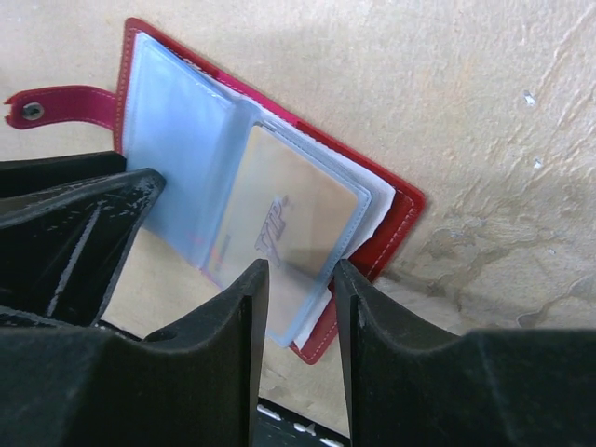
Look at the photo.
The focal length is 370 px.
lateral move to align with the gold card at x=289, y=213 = Left: 5 mm.
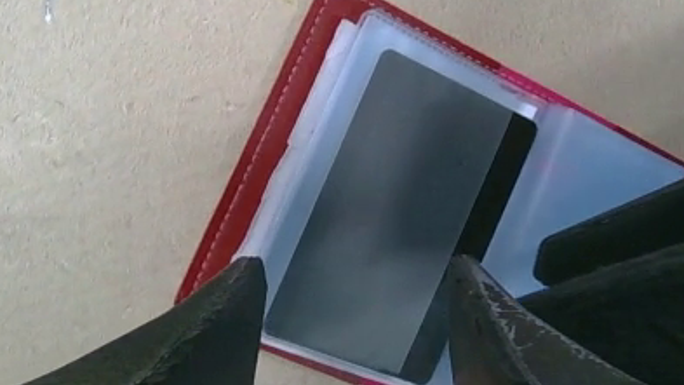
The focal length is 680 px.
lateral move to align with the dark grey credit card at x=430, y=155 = Right: 20 mm.
